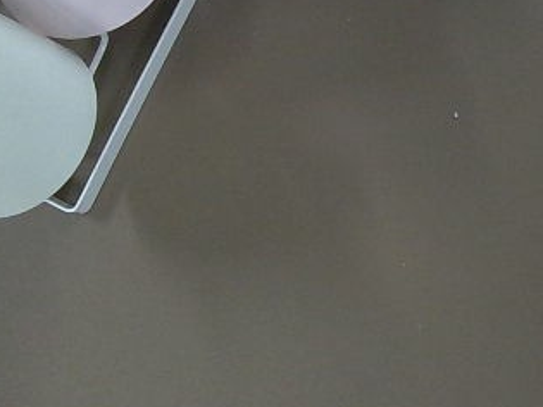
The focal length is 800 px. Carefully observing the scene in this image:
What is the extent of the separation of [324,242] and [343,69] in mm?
84

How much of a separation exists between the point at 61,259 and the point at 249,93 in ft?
0.409

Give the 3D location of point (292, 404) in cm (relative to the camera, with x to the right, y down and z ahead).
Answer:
(1.0, 9.4, 38.3)

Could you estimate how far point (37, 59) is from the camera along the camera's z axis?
29.8 cm

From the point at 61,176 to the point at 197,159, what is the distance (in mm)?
94

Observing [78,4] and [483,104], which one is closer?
[78,4]

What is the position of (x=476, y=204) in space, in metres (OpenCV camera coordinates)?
(0.096, 0.001, 0.369)

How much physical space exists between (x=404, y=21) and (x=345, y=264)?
12.0 cm

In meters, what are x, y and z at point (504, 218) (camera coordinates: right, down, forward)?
(0.108, 0.007, 0.366)

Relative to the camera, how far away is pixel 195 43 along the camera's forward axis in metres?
0.402

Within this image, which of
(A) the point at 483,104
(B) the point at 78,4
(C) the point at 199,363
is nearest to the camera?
(B) the point at 78,4

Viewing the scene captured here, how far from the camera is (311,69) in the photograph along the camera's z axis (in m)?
0.389

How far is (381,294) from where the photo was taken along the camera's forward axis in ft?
1.235

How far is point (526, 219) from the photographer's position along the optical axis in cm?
36.3

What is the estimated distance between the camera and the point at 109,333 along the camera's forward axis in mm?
404

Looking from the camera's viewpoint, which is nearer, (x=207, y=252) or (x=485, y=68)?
(x=485, y=68)

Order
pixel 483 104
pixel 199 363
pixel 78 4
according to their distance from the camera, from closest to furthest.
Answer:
pixel 78 4
pixel 483 104
pixel 199 363

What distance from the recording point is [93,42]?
413mm

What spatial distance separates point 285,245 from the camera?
1.271 ft

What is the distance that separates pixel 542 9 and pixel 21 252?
282 millimetres

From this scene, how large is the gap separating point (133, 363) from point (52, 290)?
0.180 feet

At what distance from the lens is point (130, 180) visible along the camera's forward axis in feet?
1.332

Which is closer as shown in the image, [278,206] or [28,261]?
[278,206]
